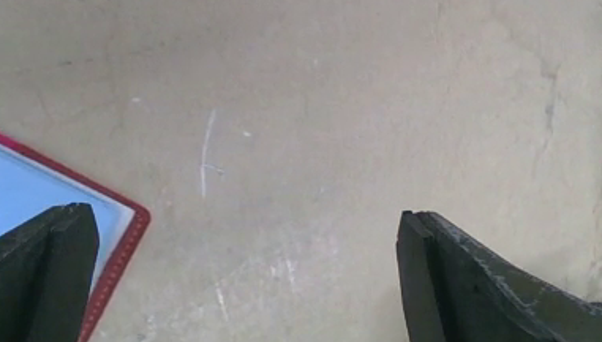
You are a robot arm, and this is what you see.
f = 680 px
> Compute the depth of the spot at (180,54) in camera coordinates.
[A] 27 centimetres
[B] 3 centimetres
[C] 6 centimetres
[D] 13 centimetres
A
> How far away does the spot at (191,300) sit from the point where this was shot?
[A] 29 centimetres
[B] 19 centimetres
A
> how far apart the spot at (424,258) and the spot at (191,300)
[A] 40 centimetres
[B] 27 centimetres
[C] 18 centimetres
C
> Is it more than 60 centimetres from the camera to the spot at (563,59)?
[A] No
[B] Yes
A
> I want the one farther from the camera, the spot at (424,258) or the spot at (57,124).
[A] the spot at (424,258)
[B] the spot at (57,124)
B
> Does the camera see the spot at (367,265) from a shorter distance than the spot at (116,312)?
[A] No
[B] Yes
A
> The spot at (57,124) to the spot at (116,312), how far?
[A] 8 centimetres
[B] 11 centimetres
A
> What's the length of the vector from the spot at (367,265) to the spot at (180,54)?
[A] 13 centimetres
[B] 25 centimetres
[C] 7 centimetres
[D] 4 centimetres
A
